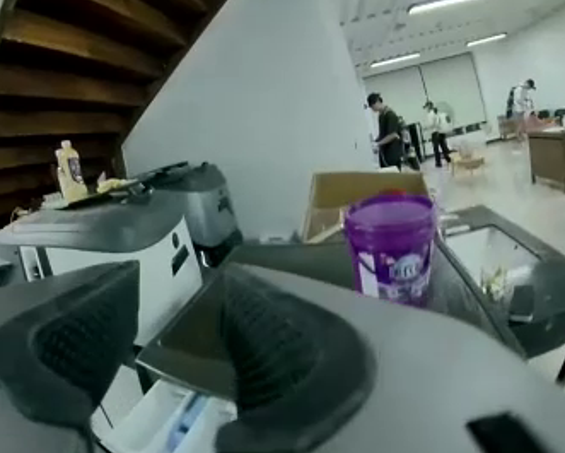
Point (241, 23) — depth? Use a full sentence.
The camera sees point (241, 23) at a depth of 1.33 meters.
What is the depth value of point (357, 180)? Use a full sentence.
Point (357, 180) lies at roughly 1.34 meters from the camera.
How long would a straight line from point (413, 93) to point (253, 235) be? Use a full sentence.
distance from point (413, 93) to point (253, 235) is roughly 4.66 meters
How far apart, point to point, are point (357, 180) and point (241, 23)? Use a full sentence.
The direct distance between point (357, 180) and point (241, 23) works out to 1.21 meters.
